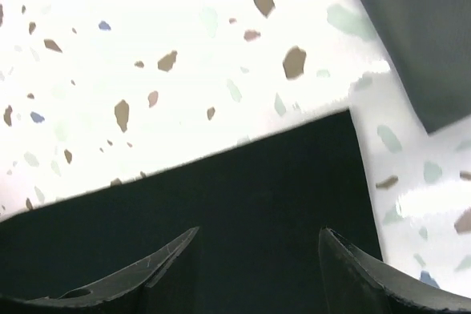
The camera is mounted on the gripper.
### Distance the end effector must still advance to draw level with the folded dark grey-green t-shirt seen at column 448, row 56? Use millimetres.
69

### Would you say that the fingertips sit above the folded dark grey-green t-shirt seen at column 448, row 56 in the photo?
no

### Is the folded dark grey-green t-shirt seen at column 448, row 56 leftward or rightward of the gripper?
right

